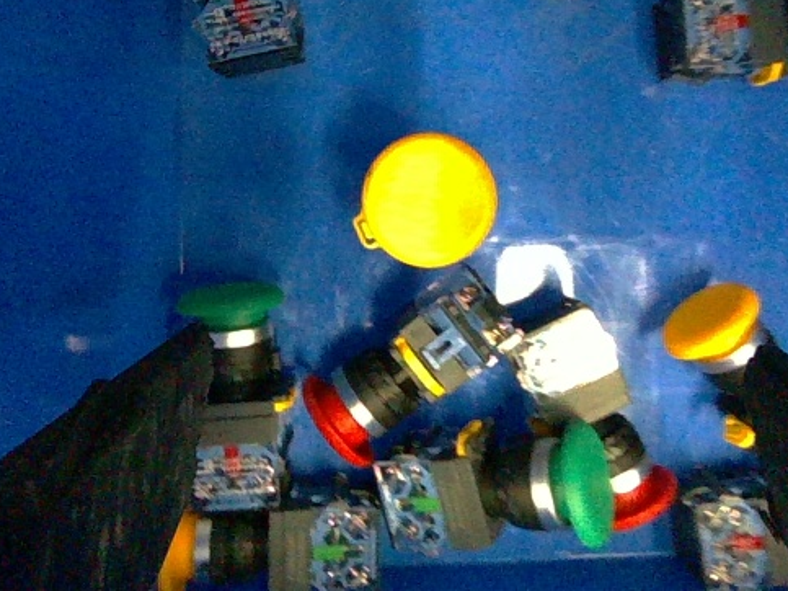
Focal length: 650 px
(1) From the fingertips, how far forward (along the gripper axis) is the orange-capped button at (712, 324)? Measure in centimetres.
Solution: 10.0 centimetres.
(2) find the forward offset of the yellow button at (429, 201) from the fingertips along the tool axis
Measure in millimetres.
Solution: 80 millimetres.
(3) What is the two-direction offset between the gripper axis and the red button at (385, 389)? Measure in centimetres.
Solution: Left: 1.9 centimetres / down: 9.5 centimetres.
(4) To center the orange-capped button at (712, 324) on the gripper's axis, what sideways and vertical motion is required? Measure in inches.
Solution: Right: 3.8 inches / down: 3.2 inches.
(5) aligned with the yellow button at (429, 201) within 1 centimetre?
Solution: No.
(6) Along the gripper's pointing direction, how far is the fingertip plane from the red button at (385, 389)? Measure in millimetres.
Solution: 84 millimetres.
